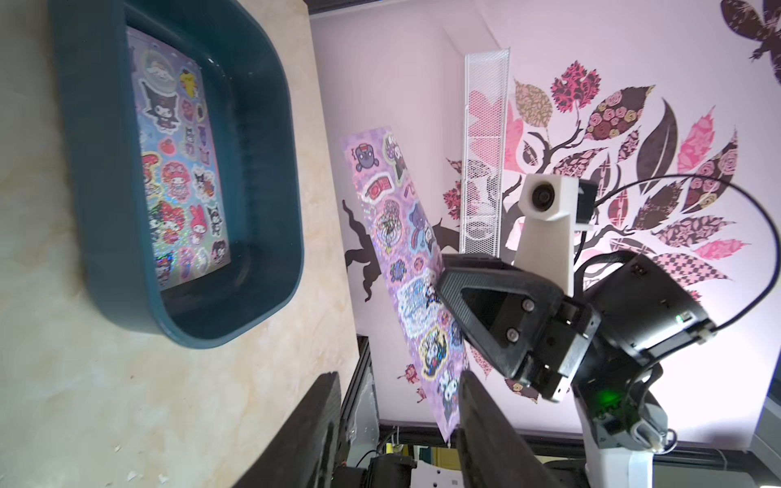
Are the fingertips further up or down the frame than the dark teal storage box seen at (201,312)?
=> Down.
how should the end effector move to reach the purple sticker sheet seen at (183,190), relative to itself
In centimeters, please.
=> 17.0 cm left / 1.8 cm up / 15.0 cm forward.
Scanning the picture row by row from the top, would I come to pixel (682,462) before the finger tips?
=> No.
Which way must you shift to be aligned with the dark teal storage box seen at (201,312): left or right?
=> Left.
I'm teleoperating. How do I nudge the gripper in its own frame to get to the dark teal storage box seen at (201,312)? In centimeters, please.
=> 15.7 cm left / 6.7 cm down / 11.0 cm forward.
